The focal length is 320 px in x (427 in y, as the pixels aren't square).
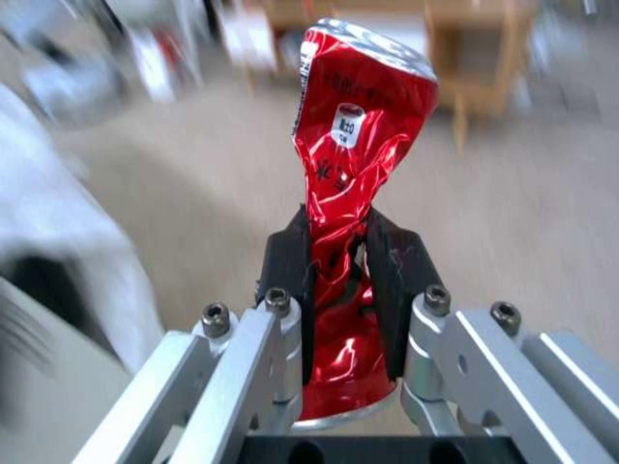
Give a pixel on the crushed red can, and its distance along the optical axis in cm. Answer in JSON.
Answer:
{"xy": [351, 194], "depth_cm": 11.9}

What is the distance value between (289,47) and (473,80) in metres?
0.984

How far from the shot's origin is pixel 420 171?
1132 mm

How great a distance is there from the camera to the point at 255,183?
1.209 meters

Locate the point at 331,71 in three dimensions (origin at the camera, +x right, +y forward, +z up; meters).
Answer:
(0.008, 0.113, 0.044)

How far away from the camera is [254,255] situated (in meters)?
0.922

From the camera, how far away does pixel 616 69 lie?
1515 millimetres

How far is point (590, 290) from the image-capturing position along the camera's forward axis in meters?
0.710

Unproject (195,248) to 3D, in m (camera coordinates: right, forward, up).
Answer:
(-0.359, 0.978, -0.035)

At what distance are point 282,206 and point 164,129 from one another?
1.004 metres

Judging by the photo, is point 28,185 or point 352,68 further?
point 28,185

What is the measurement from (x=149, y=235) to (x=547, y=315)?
1.140m

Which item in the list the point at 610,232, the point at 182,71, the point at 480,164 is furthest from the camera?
the point at 182,71

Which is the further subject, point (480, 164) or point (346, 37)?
point (480, 164)

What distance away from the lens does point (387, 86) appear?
0.114 m

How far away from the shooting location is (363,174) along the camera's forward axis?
12.0 cm

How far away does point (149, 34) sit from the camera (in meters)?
2.130

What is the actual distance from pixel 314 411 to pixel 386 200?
967 mm
